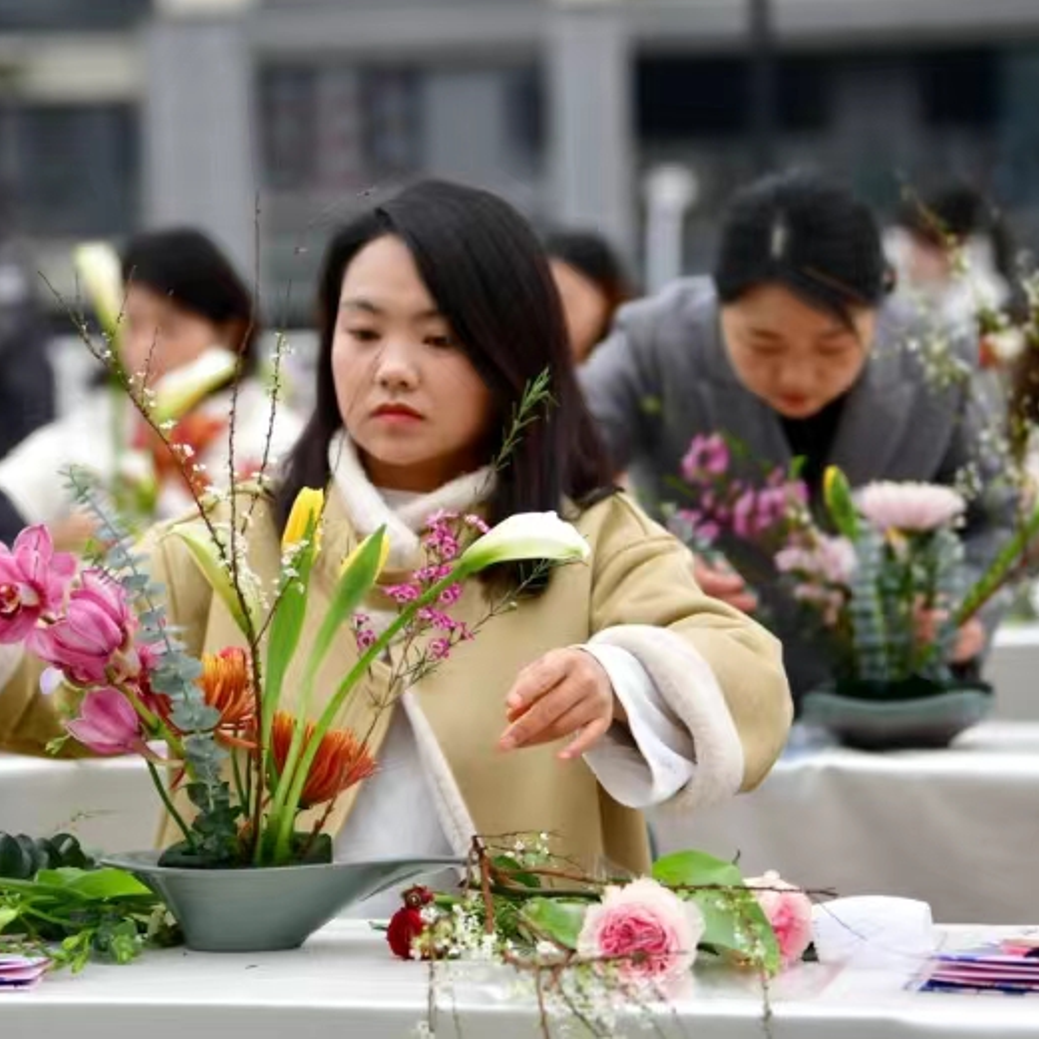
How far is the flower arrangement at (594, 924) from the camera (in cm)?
354.8
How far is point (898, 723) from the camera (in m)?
6.100
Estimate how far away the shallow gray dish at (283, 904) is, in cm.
376.9
